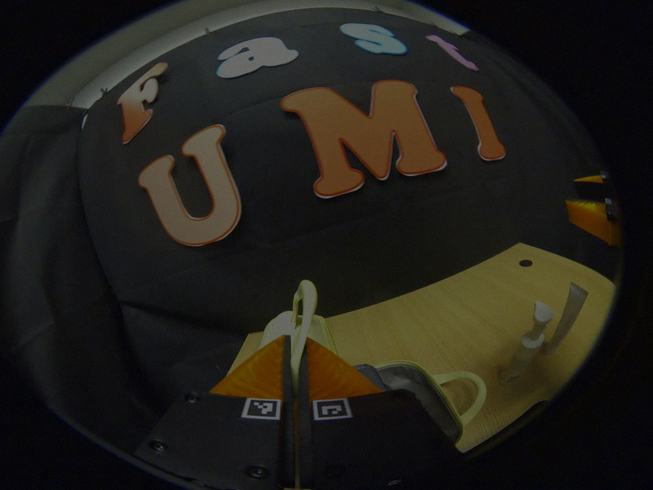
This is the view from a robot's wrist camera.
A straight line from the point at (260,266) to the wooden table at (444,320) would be 52.9 cm long.
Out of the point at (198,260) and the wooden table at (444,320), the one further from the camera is the point at (198,260).
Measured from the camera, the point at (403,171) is 53.2 cm away.
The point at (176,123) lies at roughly 42.2 cm from the camera.
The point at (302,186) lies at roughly 53.3 cm from the camera.
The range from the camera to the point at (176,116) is 41.3 cm.
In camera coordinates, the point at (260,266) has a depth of 58.3 cm.
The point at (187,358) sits 57.6 cm from the camera.
